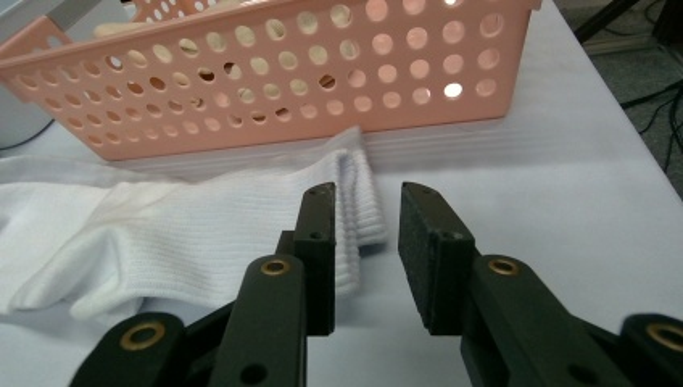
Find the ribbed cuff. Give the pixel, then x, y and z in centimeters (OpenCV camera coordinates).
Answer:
(360,200), at (0.9, 0.3, 15.9)

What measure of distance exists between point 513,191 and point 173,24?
0.168m

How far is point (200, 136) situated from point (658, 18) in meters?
1.565

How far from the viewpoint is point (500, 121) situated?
182 millimetres

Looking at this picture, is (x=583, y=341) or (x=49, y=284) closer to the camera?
(x=583, y=341)

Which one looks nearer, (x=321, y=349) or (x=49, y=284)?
(x=321, y=349)

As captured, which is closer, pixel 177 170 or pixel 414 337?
pixel 414 337

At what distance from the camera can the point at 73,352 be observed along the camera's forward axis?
159 millimetres

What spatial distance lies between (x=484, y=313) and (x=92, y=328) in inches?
7.13

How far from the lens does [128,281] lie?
0.152 metres

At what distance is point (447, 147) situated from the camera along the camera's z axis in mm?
180

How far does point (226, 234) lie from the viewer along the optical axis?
16.7 centimetres

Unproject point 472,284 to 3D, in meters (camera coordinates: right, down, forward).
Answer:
(0.027, 0.018, 0.071)

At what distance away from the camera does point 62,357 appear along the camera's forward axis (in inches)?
6.26

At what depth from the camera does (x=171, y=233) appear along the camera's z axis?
0.170m

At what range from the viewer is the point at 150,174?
223mm

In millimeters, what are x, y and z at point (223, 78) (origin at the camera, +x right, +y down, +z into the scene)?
(-60, -59, 178)

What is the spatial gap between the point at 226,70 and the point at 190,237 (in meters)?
0.085
